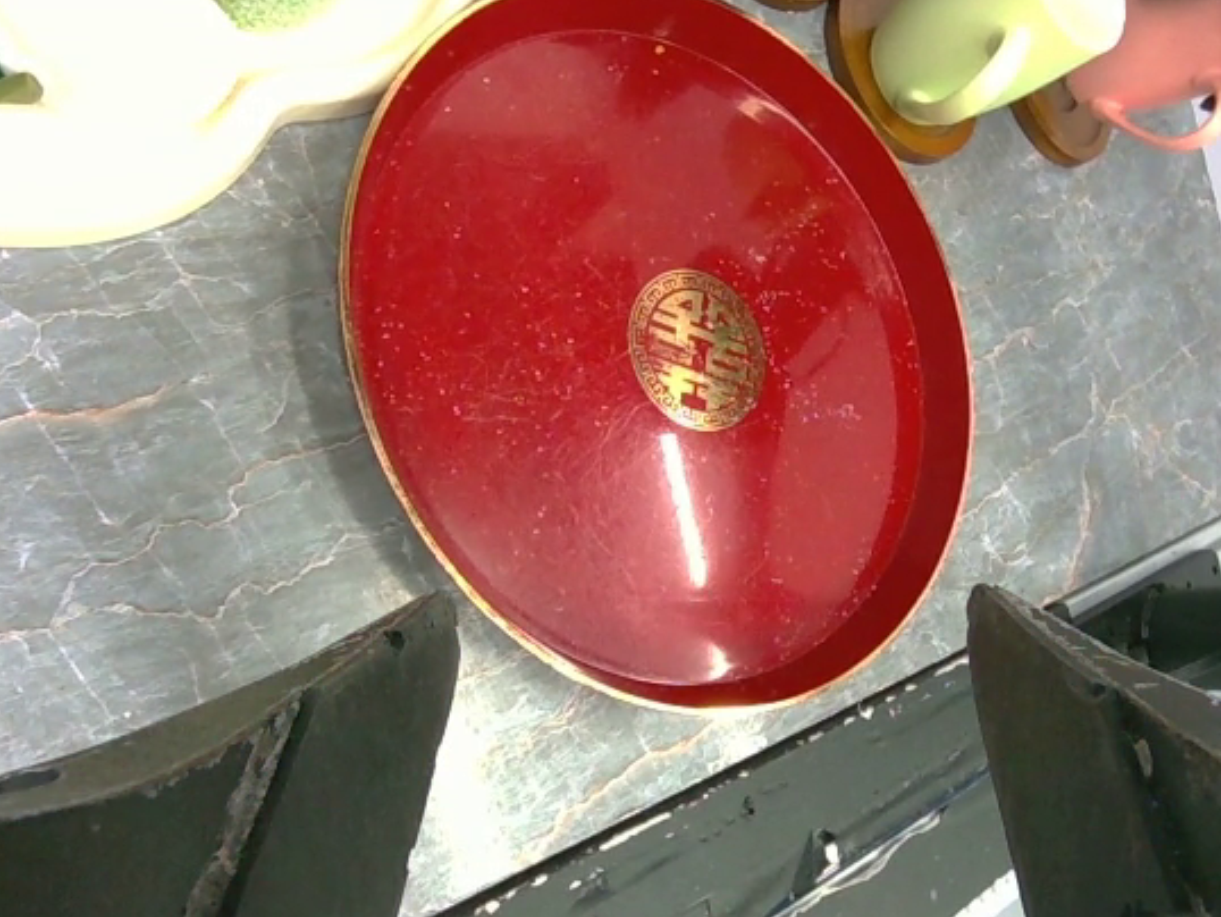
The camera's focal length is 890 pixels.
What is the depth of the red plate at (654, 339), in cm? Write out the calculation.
Real span ≈ 29.3 cm
Edges: (485, 3), (825, 683)
Span in the image = sqrt((825 - 485)^2 + (683 - 3)^2) = 760 px
Depth = focal length * real span / span in the image = 890 * 29.3 / 760 = 34.3 cm
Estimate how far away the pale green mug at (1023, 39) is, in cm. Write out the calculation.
Real span ≈ 11.9 cm
Edges: (872, 39), (1117, 39)
Span in the image = 1117 - 872 = 245 px
Depth = focal length * real span / span in the image = 890 * 11.9 / 245 = 43.2 cm
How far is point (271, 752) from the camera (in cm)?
8.7
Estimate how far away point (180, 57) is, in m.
0.253
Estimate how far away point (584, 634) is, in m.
0.333
